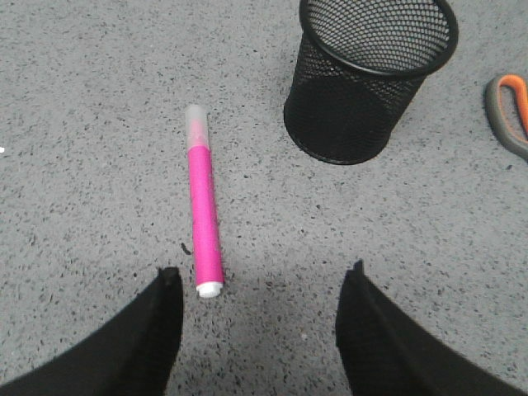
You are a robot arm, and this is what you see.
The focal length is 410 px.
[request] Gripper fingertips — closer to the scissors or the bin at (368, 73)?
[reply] The bin
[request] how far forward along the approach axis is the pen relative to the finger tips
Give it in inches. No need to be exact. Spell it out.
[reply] Five inches
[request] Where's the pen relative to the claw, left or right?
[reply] Left
